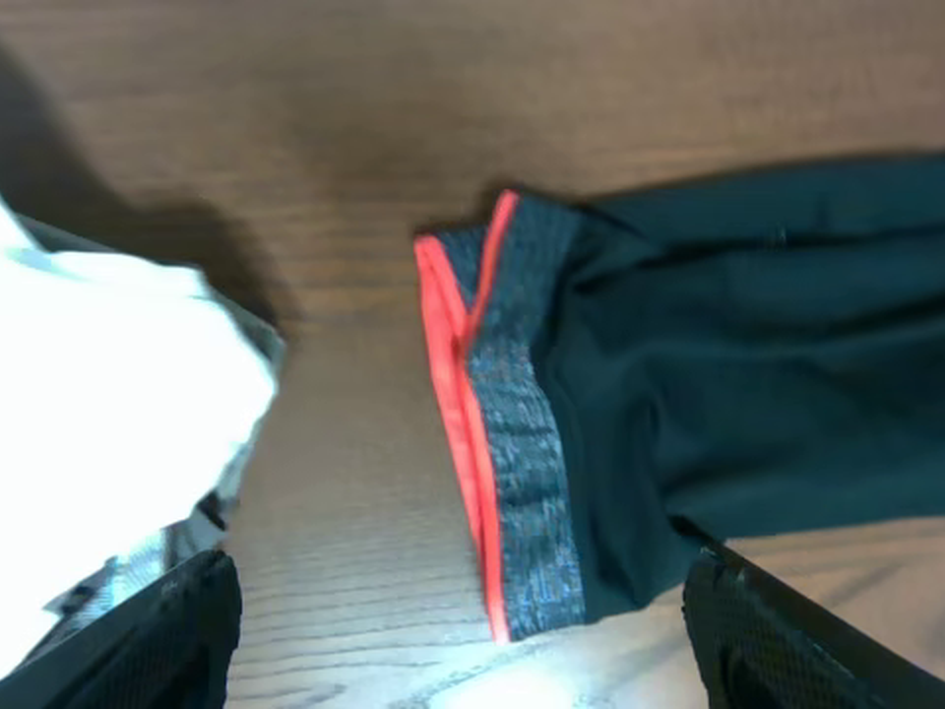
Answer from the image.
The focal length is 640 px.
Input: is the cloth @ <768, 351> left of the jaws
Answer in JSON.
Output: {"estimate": false}
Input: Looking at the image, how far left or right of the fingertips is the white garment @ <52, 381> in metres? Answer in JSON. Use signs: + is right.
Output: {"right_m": -0.144}
